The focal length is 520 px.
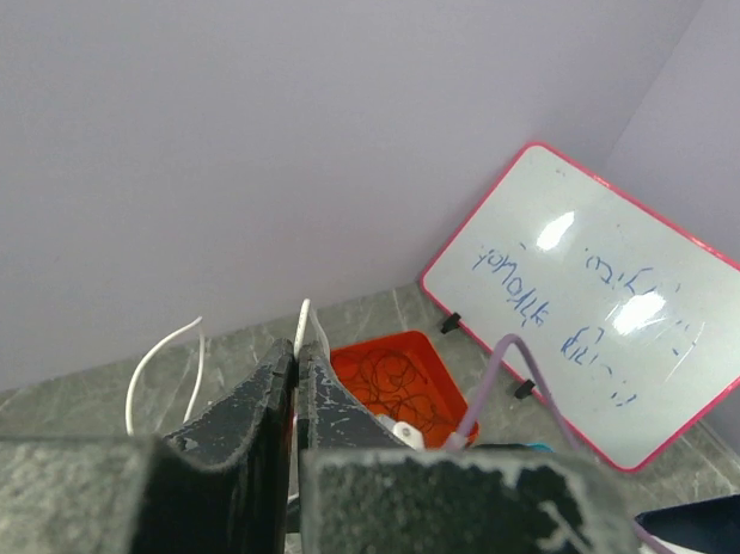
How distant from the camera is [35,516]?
0.095ft

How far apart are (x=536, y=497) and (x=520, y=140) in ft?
2.746

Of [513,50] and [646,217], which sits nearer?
[513,50]

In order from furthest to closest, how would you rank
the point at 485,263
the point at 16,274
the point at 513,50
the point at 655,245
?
1. the point at 485,263
2. the point at 655,245
3. the point at 513,50
4. the point at 16,274

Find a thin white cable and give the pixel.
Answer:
(303, 318)

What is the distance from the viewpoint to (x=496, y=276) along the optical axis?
83.5 cm

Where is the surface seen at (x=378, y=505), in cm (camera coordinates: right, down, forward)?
(0.0, 1.4, 3.2)

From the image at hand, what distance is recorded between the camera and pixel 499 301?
0.830 m

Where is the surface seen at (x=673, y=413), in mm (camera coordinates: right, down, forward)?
(393, 179, 705)

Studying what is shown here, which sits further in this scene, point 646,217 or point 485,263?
point 485,263

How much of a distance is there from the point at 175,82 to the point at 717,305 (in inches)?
27.65

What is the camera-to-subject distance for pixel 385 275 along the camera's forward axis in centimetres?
89.3

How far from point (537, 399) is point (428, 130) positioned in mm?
439

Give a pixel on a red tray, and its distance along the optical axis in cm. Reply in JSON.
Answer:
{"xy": [442, 374], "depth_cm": 77.0}

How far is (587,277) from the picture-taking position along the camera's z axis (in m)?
0.772

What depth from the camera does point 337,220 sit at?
0.746 meters

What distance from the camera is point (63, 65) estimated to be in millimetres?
441

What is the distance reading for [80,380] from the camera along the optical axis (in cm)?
69.7

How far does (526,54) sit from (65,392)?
77.4cm
